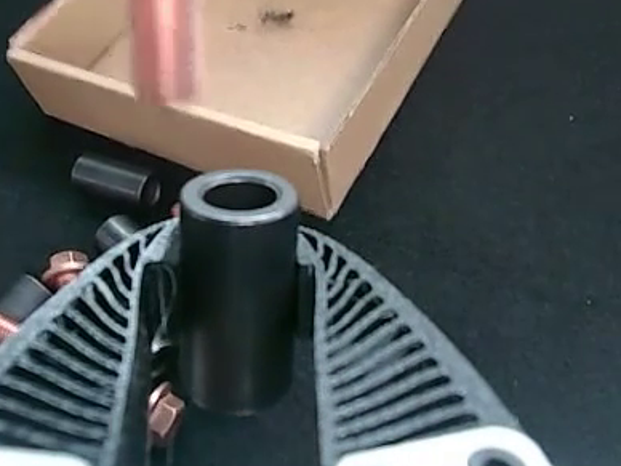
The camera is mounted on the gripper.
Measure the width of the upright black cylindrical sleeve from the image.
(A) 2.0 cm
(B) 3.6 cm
(A)

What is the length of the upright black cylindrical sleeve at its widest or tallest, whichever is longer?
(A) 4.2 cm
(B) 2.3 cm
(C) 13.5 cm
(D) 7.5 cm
(A)

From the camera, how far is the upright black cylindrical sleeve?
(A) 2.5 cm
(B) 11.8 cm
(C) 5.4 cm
(B)

